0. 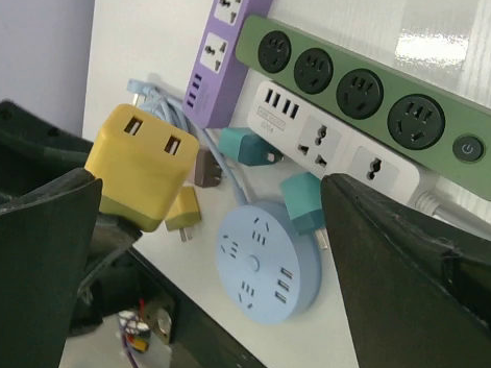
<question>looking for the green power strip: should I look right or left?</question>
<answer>right</answer>
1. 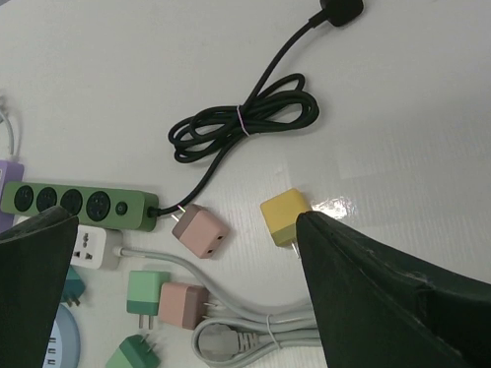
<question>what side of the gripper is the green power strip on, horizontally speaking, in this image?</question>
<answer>left</answer>
